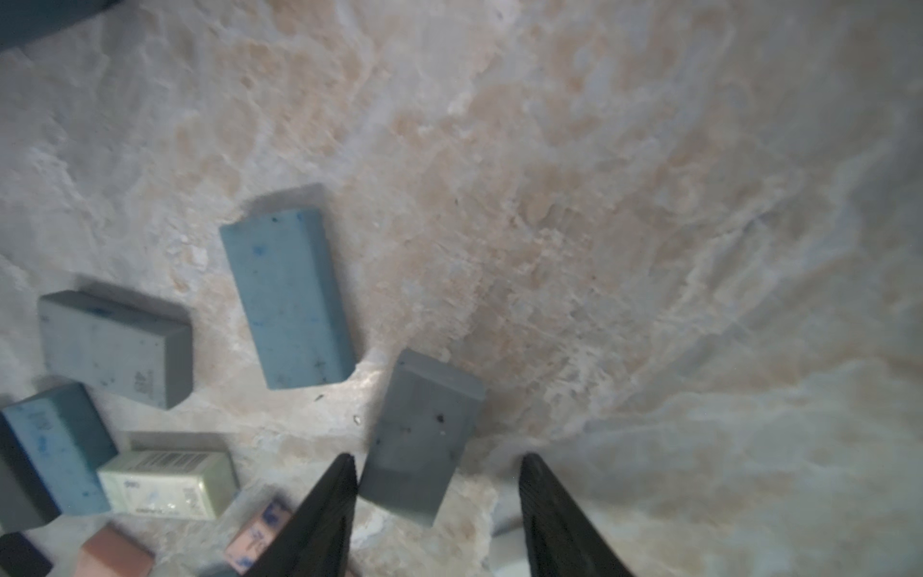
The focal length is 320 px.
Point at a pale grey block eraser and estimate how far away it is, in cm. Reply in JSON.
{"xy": [110, 345], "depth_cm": 9.8}
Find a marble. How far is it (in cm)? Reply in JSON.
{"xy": [617, 191], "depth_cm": 7.8}
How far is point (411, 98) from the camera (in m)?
0.079
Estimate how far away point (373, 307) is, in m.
0.095
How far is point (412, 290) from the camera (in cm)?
9.1
